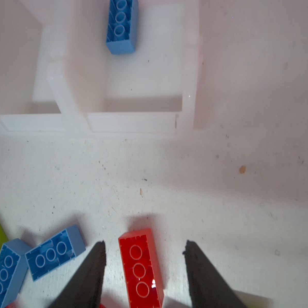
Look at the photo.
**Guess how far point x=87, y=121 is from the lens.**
around 173 millimeters

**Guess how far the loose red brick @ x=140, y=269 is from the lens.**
around 173 millimeters

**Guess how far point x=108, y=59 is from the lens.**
around 217 millimeters

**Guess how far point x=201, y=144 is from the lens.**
around 193 millimeters

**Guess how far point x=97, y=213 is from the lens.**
around 208 millimeters

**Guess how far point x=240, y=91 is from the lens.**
around 192 millimeters

